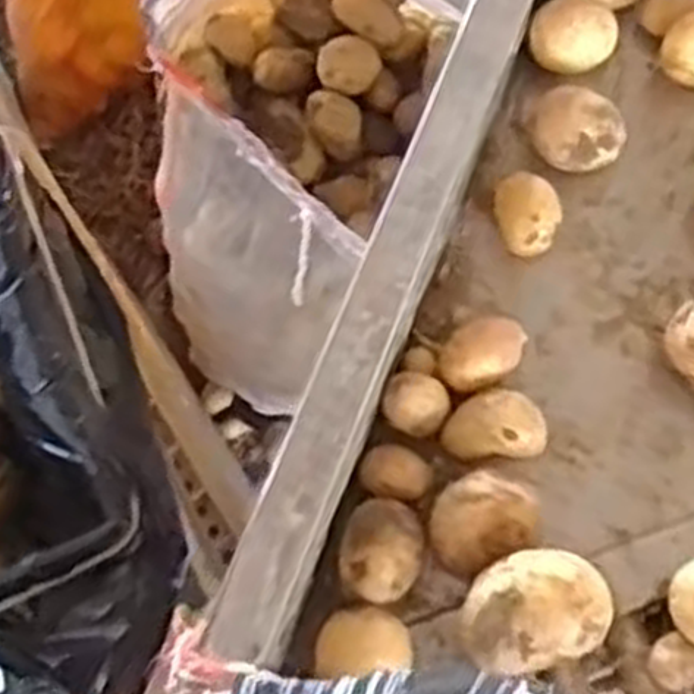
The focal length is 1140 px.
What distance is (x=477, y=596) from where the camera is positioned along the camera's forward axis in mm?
459

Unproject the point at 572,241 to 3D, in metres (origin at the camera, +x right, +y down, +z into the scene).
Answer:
(0.110, -0.052, 0.550)

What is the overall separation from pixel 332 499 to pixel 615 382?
0.147m

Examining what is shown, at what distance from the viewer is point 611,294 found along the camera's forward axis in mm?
539

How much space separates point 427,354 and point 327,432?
0.236ft

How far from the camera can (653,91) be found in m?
0.581

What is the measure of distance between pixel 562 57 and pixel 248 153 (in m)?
0.238

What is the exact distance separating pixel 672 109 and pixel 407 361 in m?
0.202

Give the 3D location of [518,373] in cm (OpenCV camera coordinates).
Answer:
(7.8, 1.1, 52.5)

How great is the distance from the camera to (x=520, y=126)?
0.569 meters

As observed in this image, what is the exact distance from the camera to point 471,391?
0.505 metres

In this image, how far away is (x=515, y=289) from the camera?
544mm

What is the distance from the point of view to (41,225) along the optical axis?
2.122 feet

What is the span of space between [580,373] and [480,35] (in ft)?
0.541

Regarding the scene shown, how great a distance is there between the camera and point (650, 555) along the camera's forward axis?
49.4cm

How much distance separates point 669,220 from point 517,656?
0.225 m

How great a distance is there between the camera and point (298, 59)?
79.6 centimetres

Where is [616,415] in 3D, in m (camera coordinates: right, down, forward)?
(0.121, 0.029, 0.517)
